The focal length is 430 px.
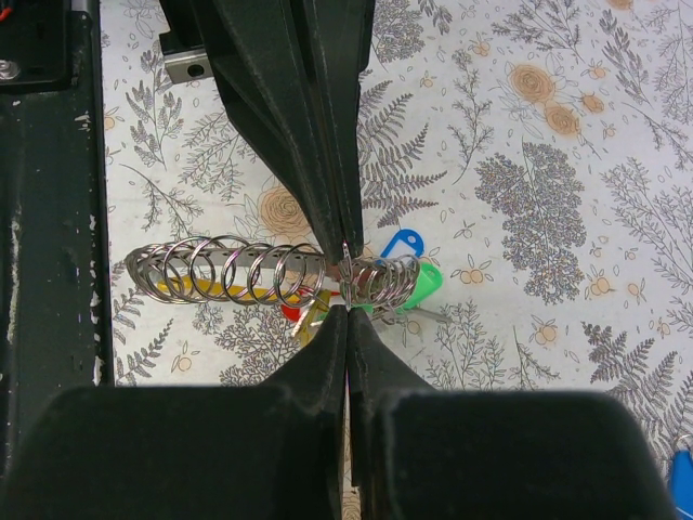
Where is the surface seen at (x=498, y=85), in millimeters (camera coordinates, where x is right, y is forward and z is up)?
(123, 348, 149)

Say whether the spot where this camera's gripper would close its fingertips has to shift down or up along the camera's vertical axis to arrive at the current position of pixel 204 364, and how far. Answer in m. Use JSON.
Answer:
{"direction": "down", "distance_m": 0.039}

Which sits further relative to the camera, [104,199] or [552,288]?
[552,288]

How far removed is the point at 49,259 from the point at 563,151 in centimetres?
37.0

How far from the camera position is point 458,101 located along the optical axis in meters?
0.336

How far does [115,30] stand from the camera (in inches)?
12.25

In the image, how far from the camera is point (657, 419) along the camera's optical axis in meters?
0.273

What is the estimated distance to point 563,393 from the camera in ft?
0.114

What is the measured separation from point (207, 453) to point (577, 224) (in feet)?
1.108

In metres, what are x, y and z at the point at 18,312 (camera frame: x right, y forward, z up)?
(-0.189, 0.238, -0.027)

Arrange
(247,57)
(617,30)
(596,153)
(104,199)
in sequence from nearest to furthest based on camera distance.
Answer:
(247,57), (104,199), (596,153), (617,30)

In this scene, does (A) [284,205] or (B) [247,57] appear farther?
(A) [284,205]

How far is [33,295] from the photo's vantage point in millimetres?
243

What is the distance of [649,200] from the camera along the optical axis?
33.1cm

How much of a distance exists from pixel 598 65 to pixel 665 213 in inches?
5.78

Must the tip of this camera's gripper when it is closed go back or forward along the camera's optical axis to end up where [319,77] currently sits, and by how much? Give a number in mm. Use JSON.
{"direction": "back", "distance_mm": 33}

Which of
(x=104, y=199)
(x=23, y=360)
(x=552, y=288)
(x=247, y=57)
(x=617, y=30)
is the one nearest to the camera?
(x=247, y=57)

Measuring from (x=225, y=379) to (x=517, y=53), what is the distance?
0.351 meters

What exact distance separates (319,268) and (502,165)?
8.92 inches

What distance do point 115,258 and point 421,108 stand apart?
0.792ft

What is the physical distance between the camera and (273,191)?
0.941 feet

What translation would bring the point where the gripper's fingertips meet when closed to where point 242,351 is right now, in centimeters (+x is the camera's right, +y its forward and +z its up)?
(-6.3, 10.1, -3.3)

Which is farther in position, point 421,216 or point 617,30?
point 617,30

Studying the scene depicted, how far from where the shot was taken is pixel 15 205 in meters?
0.257

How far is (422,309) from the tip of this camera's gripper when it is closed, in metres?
0.134

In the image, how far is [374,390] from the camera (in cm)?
7.8

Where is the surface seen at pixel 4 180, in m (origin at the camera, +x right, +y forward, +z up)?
(-0.215, 0.261, 0.053)
